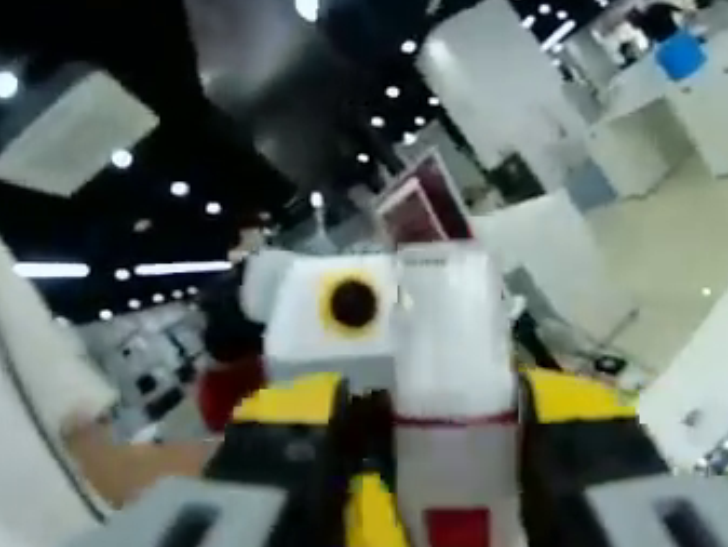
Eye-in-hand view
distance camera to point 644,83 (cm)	251
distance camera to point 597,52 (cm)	419
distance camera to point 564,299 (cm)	194
